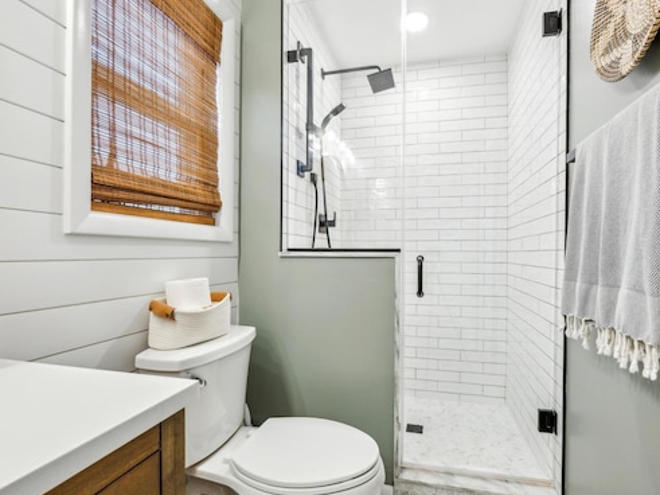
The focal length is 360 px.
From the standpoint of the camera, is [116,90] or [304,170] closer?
[116,90]

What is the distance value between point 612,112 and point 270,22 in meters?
1.57

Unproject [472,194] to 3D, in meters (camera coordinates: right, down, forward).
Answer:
(0.98, -0.36, 2.37)

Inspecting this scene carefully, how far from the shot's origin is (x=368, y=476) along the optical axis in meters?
1.12

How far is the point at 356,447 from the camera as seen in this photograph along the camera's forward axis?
1226 mm

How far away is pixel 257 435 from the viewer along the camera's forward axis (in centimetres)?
134

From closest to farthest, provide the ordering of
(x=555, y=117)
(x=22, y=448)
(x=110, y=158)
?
1. (x=22, y=448)
2. (x=110, y=158)
3. (x=555, y=117)

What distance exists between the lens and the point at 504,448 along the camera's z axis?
1787 mm

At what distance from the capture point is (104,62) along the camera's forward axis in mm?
1185

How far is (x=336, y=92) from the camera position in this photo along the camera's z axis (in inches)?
80.6

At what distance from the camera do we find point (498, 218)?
2332 mm

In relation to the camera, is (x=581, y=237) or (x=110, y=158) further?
(x=110, y=158)

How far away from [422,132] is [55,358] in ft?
7.00

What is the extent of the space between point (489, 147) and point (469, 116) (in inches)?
9.7

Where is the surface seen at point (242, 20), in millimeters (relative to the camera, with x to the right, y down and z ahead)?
(-428, -1143, 1894)

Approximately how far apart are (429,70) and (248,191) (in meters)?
1.42

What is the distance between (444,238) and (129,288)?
185 centimetres

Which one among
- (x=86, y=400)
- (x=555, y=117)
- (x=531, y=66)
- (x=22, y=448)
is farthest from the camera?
(x=531, y=66)

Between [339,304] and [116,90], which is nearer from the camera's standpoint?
[116,90]

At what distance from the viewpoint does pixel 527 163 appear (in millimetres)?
1921

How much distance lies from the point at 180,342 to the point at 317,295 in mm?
642

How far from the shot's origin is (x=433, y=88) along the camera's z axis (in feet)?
7.58

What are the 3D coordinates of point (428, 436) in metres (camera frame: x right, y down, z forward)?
(0.55, 1.05, 1.95)
